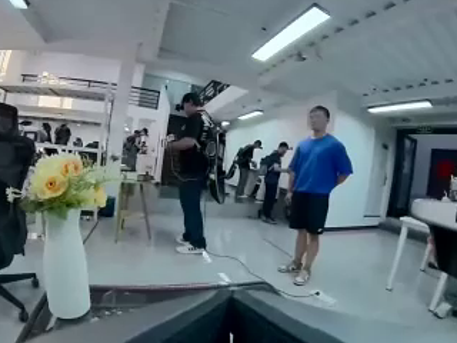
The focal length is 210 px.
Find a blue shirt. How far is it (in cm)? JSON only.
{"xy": [322, 160], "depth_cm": 182.2}
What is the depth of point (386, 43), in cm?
208.4
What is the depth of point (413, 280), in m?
1.970
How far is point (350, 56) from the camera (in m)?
2.610
